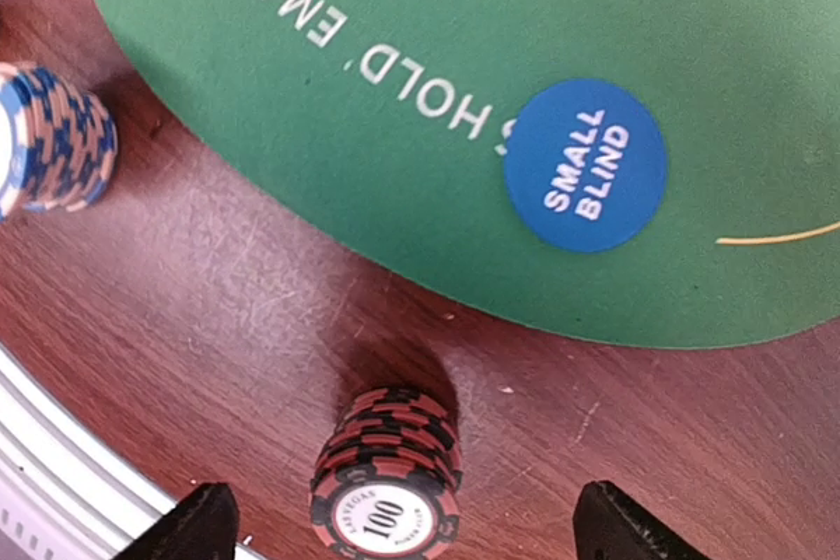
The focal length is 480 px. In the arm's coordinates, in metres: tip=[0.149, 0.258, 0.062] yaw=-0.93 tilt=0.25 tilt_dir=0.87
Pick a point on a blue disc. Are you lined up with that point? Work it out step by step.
Blue disc: at (585, 161)
Going straight down, the gripper lands at: (410, 472)
Gap right in the picture ≈ 0.049 m
Gap up in the picture ≈ 0.076 m
Picture right, in the arm's axes = (cos(yaw), sin(yaw)) = (cos(-0.93), sin(-0.93)) = (0.598, -0.802)
Picture up, in the arm's axes = (-sin(yaw), cos(yaw)) = (0.802, 0.598)
Move = gap right * picture right + gap up * picture up = 0.049 * (0.598, -0.802) + 0.076 * (0.802, 0.598) = (0.090, 0.006) m
Goal = tip + move = (0.149, 0.258) + (0.090, 0.006) = (0.239, 0.264) m
Length of the move = sqrt(0.090^2 + 0.006^2) = 0.090 m
Lined up (within 0.02 m)? 0.090 >= 0.02, so no
